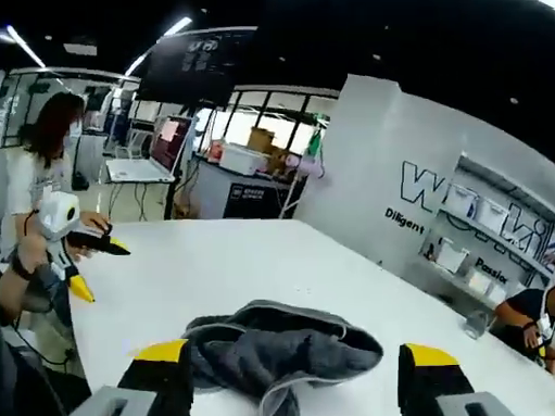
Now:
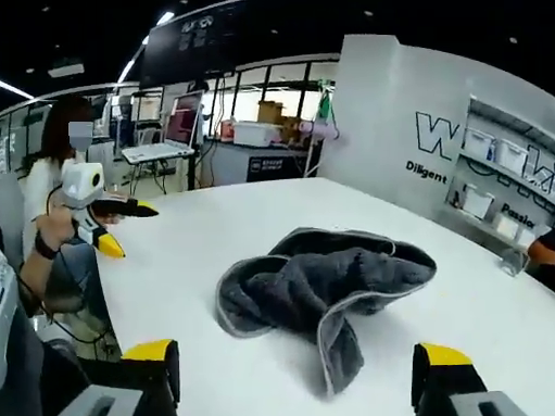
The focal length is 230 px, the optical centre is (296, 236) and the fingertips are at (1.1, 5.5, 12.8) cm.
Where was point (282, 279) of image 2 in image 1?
[234, 353]
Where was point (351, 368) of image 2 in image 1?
out of view
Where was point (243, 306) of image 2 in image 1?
[198, 367]
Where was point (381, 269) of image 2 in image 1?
[328, 354]
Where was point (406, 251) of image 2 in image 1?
[356, 336]
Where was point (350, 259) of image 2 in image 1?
[300, 339]
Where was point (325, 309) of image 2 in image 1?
[270, 384]
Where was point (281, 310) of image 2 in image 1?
[232, 377]
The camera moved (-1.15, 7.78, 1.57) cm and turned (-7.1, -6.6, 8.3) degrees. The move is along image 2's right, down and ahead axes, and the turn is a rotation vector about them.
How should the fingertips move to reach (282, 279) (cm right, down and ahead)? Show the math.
In image 1: (234, 353)
Lens distortion: too large to triangulate
Depth: about 28.5 cm
Right of the camera: about -1.8 cm
Down from the camera: about 5.5 cm
Offset = (right, down, depth) - fingertips = (-1.8, 5.5, 28.5) - (1.1, 5.5, 12.8) = (-2.9, 0.0, 15.7) cm
Between the fingers? no
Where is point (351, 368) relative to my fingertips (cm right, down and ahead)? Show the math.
In image 1: out of view, so can't triangulate
Depth: about 23.3 cm
Right of the camera: about 6.4 cm
Down from the camera: about 15.6 cm
Offset = (right, down, depth) - fingertips = (6.4, 15.6, 23.3) - (1.1, 5.5, 12.8) = (5.3, 10.1, 10.5) cm
Between the fingers? no
